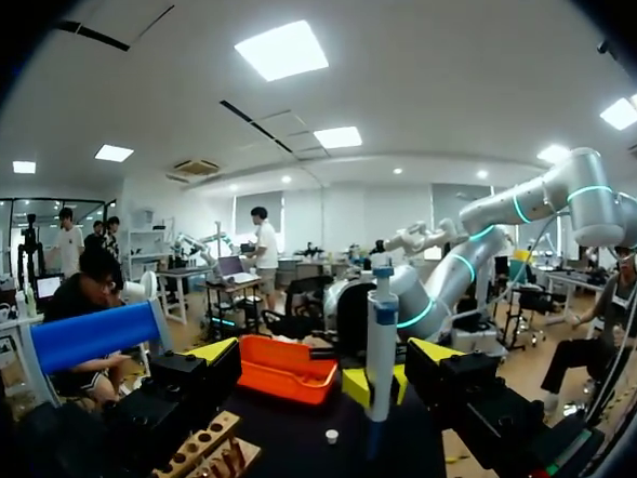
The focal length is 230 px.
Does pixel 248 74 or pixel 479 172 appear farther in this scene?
pixel 479 172

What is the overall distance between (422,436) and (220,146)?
147.08 inches

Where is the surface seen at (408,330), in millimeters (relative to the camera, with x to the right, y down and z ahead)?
(183, 184, 416)

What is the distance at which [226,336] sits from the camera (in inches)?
88.46

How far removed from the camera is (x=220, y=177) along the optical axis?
4.46m

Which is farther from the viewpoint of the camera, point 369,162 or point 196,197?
point 196,197

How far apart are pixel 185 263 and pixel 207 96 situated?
11.780 ft

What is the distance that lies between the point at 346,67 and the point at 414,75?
0.63 metres

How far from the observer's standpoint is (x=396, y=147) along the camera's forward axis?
340.6cm

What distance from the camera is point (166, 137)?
2409 mm

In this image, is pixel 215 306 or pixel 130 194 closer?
pixel 215 306

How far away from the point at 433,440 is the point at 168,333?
1.774 ft

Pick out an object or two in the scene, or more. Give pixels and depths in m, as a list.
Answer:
- pipette (381, 344): 0.163 m

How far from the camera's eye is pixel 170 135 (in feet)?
7.82

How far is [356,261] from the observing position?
4.11 m

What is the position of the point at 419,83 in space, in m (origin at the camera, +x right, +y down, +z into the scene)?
(0.958, -1.539, 1.705)

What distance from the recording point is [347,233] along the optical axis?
5311 millimetres

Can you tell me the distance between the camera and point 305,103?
220.4 centimetres
